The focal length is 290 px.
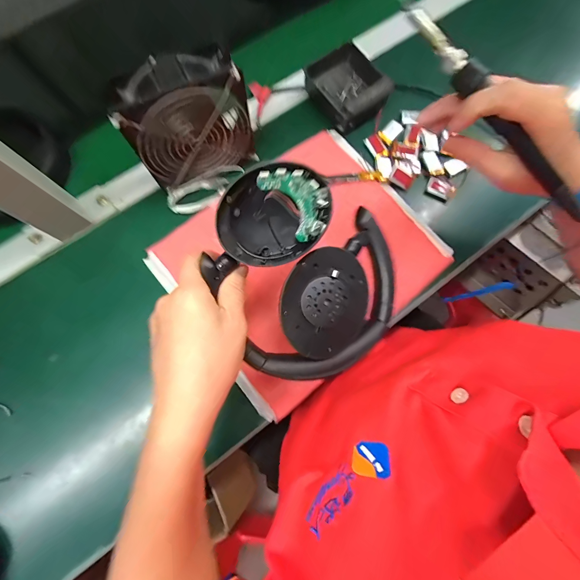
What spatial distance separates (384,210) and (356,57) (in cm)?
21.1

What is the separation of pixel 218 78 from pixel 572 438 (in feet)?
1.155

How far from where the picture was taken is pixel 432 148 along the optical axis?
0.367m

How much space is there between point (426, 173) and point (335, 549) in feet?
1.242

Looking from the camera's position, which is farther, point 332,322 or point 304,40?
point 304,40

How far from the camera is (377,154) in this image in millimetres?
366

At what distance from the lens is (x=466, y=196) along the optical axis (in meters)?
0.359

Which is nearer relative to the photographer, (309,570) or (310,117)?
(309,570)

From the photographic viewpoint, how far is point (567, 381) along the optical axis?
186mm

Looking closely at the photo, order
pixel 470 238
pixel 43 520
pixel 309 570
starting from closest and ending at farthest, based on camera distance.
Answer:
1. pixel 309 570
2. pixel 43 520
3. pixel 470 238

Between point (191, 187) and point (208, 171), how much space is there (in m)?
0.029

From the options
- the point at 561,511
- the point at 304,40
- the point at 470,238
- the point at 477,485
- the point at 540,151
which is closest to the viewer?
the point at 561,511

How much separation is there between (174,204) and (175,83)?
0.419 feet

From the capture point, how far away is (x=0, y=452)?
286mm

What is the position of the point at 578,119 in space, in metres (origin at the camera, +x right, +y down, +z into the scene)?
(0.697, -0.412, 0.700)

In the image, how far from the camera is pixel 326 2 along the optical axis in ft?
2.029

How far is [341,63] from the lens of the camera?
1.301 feet

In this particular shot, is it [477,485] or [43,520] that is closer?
[477,485]

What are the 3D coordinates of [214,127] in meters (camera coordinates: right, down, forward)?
(-0.077, -0.166, 0.296)

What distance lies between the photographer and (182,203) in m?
0.347

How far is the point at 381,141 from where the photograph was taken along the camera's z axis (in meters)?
0.370

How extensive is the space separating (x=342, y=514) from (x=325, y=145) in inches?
14.92

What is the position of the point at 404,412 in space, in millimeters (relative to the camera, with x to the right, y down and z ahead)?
(88, 94, 222)
